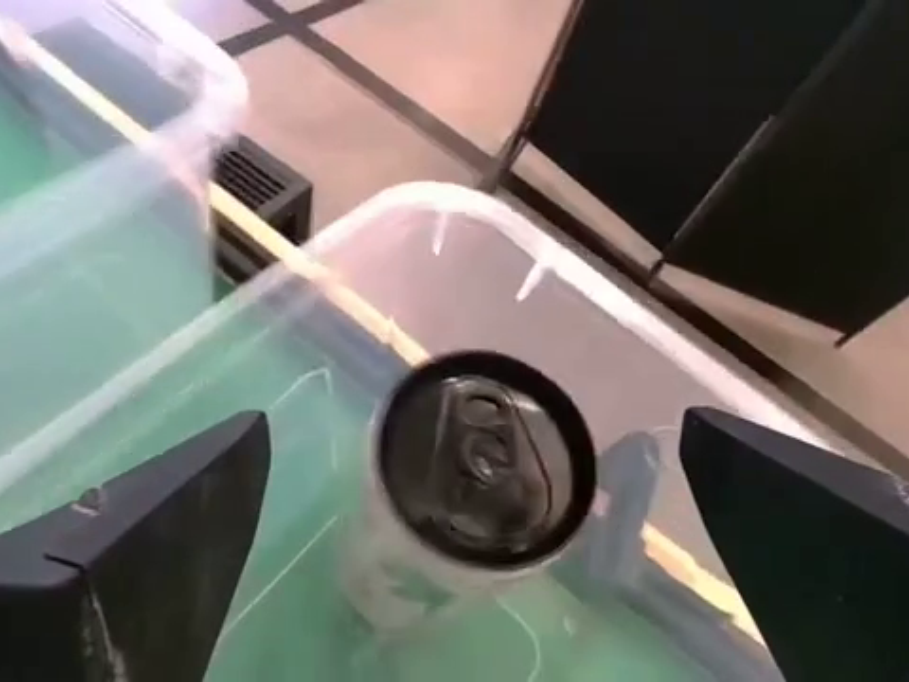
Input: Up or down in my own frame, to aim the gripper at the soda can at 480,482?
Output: down
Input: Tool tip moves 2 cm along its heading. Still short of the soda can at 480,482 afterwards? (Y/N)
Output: Y
